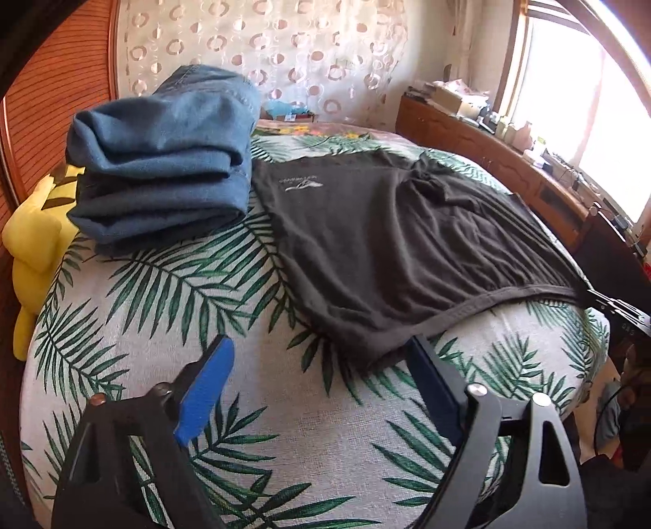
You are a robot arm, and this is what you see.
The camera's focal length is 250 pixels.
Is the palm-leaf bedspread seen at (171, 309) at less than 20 cm from the camera? Answer: yes
Order the spot at (490, 279) and the spot at (358, 200) by distance to the camera: which is closest? Answer: spot at (490, 279)
What's the distance from my viewpoint to the spot at (302, 455)? Answer in centimetres. Digits only. Answer: 9.3
Judge whether the small pale logo lies more than 60 cm away from the camera. Answer: no
